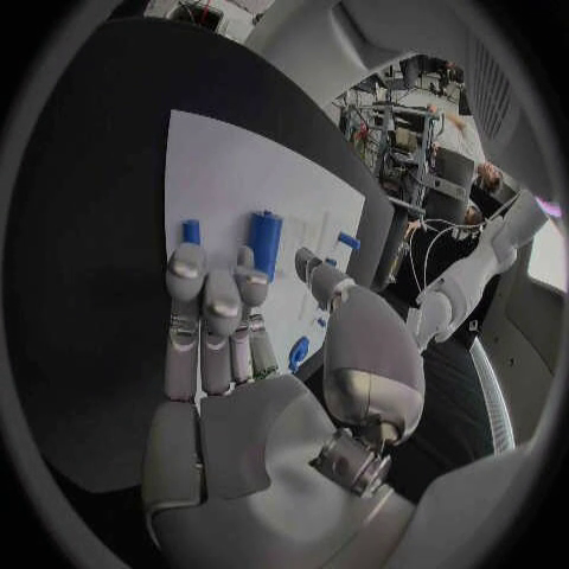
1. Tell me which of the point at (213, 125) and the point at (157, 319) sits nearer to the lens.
The point at (213, 125).
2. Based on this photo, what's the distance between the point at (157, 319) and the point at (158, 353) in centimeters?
3.9 cm.
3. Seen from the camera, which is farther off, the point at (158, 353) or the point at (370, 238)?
The point at (370, 238).
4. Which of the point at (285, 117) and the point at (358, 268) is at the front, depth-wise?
The point at (285, 117).
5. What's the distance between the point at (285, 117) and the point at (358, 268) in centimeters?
41.8 cm.
